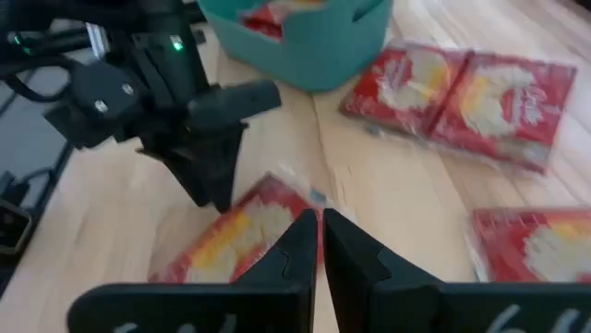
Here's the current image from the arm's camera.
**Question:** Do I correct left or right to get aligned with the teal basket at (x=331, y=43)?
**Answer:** right

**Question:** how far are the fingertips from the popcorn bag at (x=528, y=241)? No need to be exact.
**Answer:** ~8 inches

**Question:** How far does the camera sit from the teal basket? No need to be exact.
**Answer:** ~13 inches

